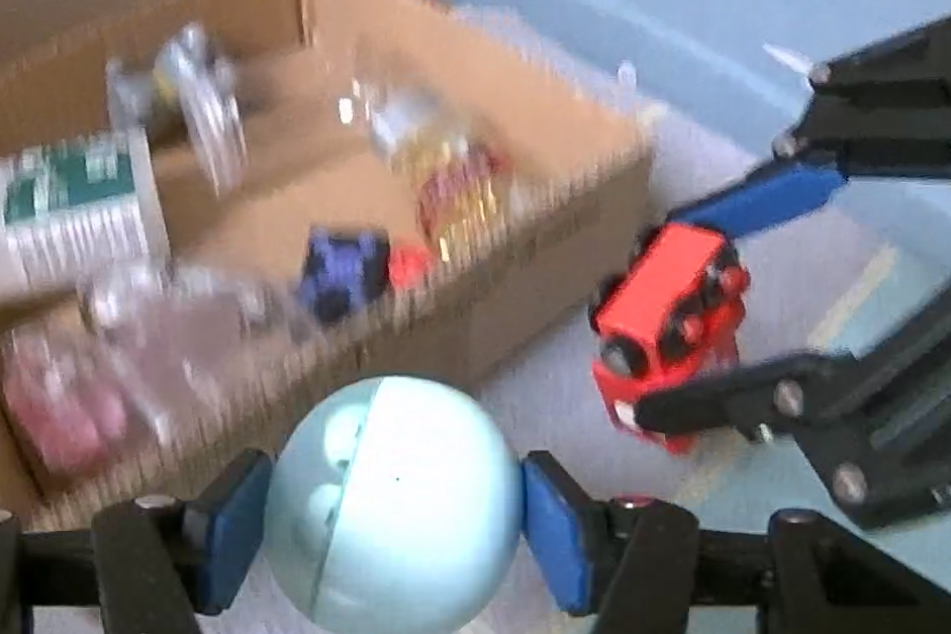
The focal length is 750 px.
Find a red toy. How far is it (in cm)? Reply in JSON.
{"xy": [667, 318], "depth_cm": 18.7}
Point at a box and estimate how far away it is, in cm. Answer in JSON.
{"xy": [302, 12], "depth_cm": 42.5}
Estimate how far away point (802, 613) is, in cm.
6.6
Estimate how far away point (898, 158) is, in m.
0.165
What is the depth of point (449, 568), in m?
0.125
